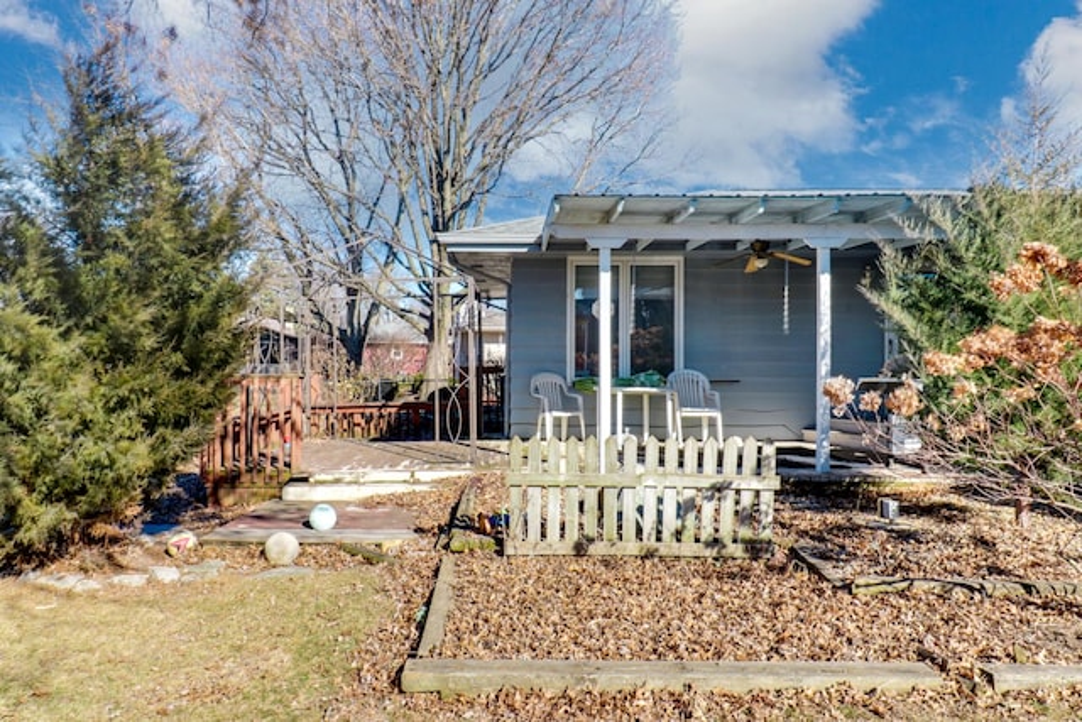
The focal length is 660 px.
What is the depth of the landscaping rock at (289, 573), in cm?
424.2
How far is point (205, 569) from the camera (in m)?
4.236
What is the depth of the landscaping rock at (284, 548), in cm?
448.8
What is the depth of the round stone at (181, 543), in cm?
459.2
